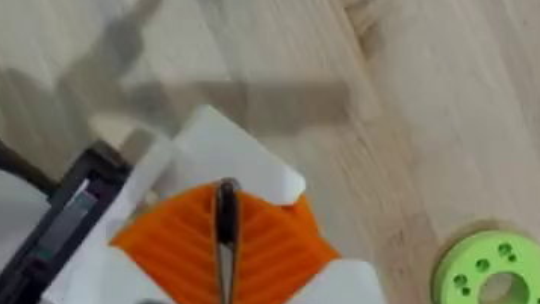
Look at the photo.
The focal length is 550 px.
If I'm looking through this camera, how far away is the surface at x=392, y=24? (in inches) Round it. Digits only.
16
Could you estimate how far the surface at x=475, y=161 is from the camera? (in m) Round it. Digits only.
0.42
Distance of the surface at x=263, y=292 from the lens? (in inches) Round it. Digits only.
5
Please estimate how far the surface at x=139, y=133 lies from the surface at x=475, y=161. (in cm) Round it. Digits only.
24
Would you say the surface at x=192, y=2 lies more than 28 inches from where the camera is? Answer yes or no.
No.
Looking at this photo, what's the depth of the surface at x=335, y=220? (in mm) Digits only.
408
